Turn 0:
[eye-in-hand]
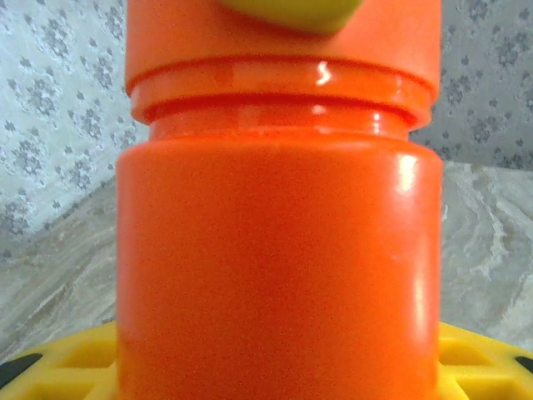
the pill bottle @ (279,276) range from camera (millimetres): 45
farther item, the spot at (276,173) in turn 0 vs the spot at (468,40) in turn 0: spot at (468,40) in turn 0
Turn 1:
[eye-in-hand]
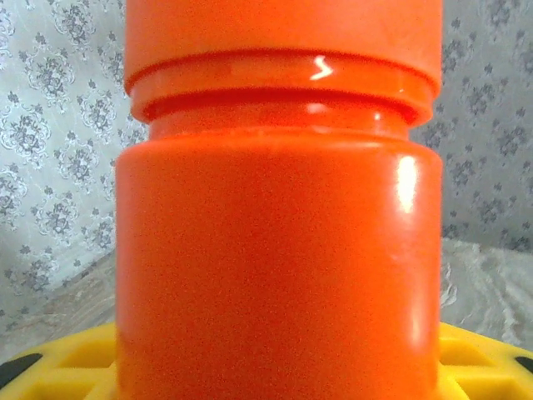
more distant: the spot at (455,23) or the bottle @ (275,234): spot at (455,23)
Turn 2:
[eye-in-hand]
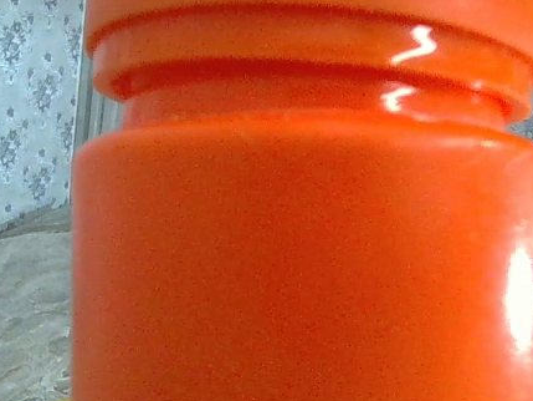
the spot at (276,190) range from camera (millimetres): 45
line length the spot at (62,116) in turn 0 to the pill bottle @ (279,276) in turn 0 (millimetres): 563
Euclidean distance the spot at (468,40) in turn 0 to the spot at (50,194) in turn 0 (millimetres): 688
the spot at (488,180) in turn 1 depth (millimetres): 571
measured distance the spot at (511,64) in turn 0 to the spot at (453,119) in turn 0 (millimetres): 111
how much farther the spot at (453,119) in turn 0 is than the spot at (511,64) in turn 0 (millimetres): 76
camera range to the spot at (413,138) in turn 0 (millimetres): 625
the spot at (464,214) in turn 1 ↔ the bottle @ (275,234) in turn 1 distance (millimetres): 674
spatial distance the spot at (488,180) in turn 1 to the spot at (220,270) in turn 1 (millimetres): 656
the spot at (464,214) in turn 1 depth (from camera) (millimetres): 612
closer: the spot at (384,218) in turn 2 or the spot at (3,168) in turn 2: spot at (384,218) in turn 2
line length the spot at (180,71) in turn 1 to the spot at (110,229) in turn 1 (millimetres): 599
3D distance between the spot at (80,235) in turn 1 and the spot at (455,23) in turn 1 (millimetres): 681
